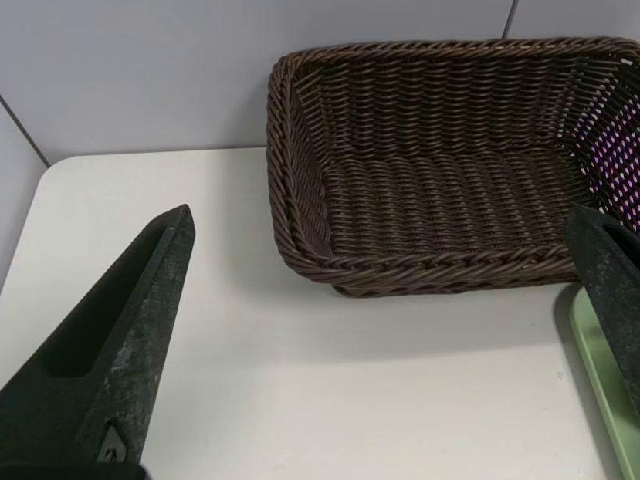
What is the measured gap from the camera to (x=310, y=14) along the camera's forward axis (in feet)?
1.168

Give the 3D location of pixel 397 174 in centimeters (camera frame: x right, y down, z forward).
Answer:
(6.8, -5.7, 42.9)

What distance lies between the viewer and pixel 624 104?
0.382 m

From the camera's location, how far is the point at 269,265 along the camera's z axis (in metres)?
0.396

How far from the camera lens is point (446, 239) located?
0.391 meters

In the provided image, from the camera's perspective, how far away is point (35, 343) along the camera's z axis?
0.366 m

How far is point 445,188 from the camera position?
1.376ft

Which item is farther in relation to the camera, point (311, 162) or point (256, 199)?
point (256, 199)

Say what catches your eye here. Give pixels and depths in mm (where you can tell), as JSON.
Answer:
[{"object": "brown basket", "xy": [488, 167], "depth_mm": 431}, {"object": "tray", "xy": [608, 376]}]

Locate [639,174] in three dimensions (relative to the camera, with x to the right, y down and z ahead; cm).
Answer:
(24.5, -5.0, 37.0)

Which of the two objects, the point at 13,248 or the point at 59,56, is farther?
the point at 13,248

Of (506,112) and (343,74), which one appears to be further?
(506,112)

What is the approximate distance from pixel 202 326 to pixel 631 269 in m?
0.318

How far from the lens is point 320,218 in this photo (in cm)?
38.6

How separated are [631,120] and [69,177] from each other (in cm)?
47.4

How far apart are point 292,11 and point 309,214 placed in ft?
0.481

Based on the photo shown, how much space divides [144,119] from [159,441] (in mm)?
263

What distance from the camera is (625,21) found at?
369 millimetres
